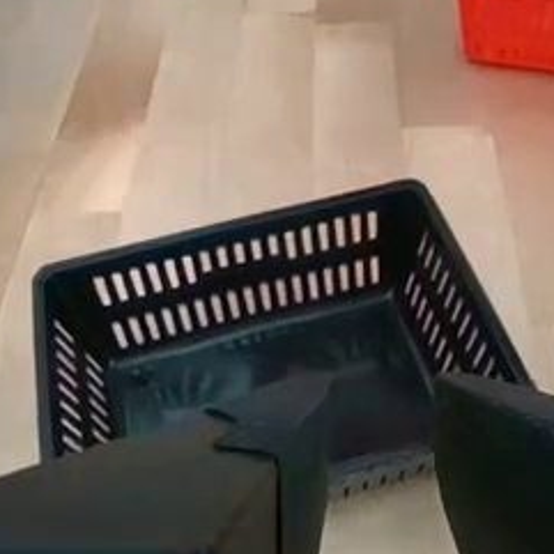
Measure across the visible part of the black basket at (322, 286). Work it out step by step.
Physical span ≈ 15.5 cm
Edges: (40, 415), (491, 308)
Span in pixels = √((491 - 40)² + (415 - 308)²) = 464 px
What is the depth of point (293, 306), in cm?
31.6
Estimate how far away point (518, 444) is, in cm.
7.6
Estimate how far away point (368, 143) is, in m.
0.40
